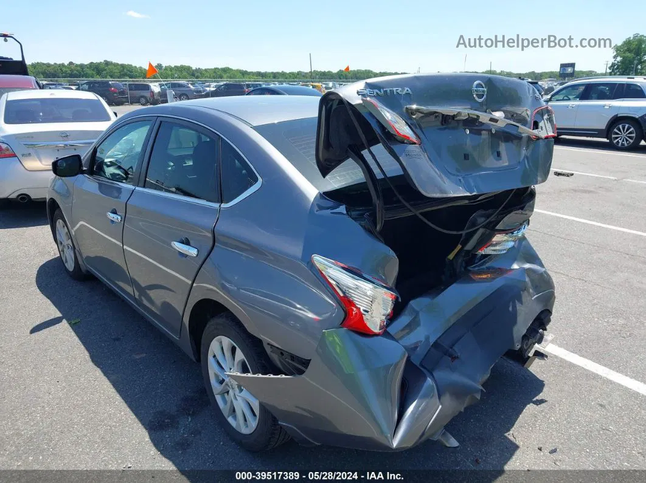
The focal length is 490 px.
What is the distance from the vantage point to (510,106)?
2479mm

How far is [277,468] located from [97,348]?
185 centimetres

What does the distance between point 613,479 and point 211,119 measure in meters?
2.77

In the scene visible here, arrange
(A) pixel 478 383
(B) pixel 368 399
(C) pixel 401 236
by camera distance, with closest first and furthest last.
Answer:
(B) pixel 368 399 → (A) pixel 478 383 → (C) pixel 401 236

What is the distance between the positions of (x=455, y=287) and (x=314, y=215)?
0.83 metres

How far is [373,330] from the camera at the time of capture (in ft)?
6.61

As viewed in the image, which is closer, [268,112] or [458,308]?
[458,308]

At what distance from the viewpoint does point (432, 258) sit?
2920 millimetres

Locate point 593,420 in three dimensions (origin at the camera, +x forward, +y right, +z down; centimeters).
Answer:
(277, 152, 101)

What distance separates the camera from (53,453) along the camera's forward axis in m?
2.60

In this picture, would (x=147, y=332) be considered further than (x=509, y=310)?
Yes

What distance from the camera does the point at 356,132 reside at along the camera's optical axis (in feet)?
7.48

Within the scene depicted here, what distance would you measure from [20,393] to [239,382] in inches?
67.8

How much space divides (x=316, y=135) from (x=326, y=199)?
12.1 inches

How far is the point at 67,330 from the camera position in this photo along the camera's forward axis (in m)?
3.86

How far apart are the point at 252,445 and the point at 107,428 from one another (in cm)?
91

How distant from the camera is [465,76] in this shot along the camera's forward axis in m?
2.38

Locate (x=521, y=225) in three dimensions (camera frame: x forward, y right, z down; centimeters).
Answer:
(263, 106, -9)

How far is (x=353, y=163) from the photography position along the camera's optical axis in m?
2.65

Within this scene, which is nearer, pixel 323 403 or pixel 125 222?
pixel 323 403

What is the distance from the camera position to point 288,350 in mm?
2127

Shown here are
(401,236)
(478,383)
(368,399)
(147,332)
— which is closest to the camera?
(368,399)

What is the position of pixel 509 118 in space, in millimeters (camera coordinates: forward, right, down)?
(2465, 934, -619)
